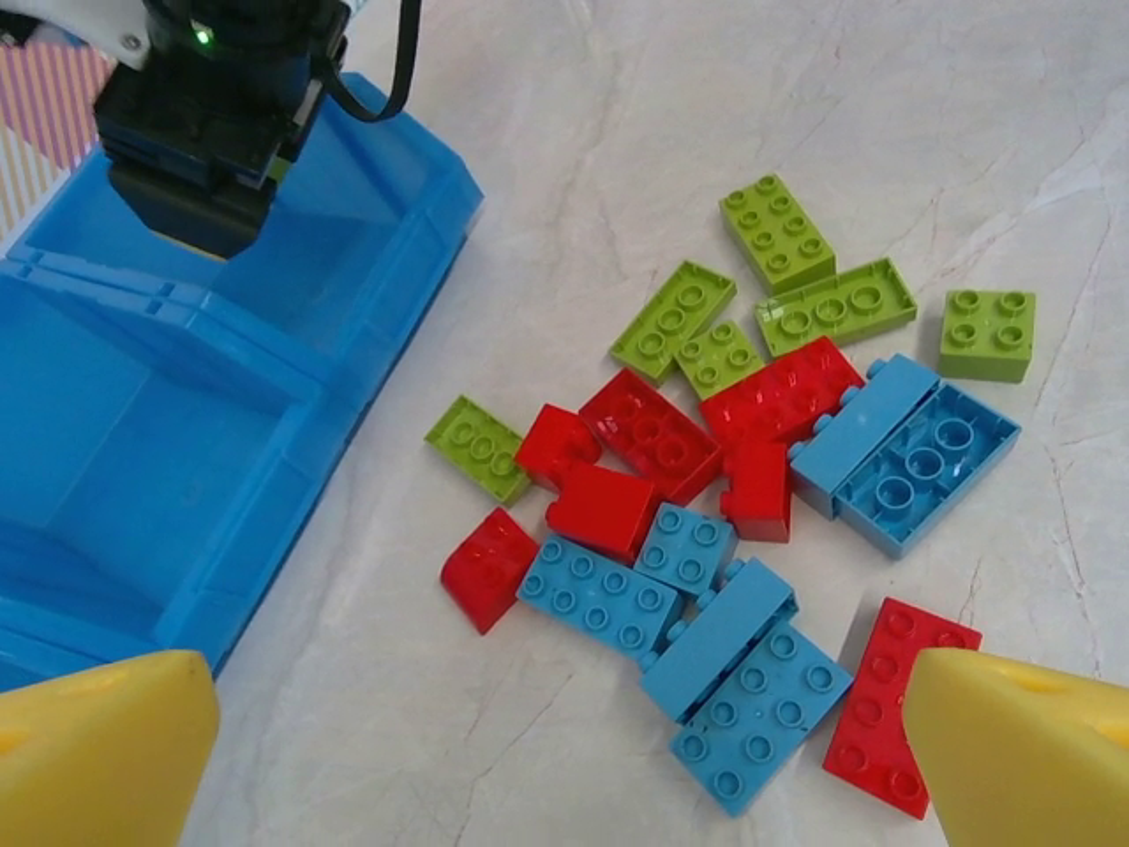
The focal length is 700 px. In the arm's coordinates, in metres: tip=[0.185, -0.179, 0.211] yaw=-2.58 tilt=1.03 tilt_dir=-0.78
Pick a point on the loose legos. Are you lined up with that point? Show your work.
Loose legos: pixel (741, 512)
Going straight down, the gripper lands at: (743, 774)
Error right in the image: about 0.013 m
Error up in the image: about 0.090 m
Image right, in the arm's axes = (cos(yaw), sin(yaw)) = (cos(-2.58), sin(-2.58)) = (-0.846, -0.533)
Image up, in the arm's axes = (-sin(yaw), cos(yaw)) = (0.533, -0.846)
Move = error right * image right + error up * image up = 0.013 * (-0.846, -0.533) + 0.090 * (0.533, -0.846) = (0.037, -0.083) m
Target = tip + move = (0.185, -0.179) + (0.037, -0.083) = (0.222, -0.262) m
Distance to move = sqrt(0.037^2 + (-0.083)^2) = 0.091 m
Lined up (within 0.02 m)? 0.091 >= 0.02, so no
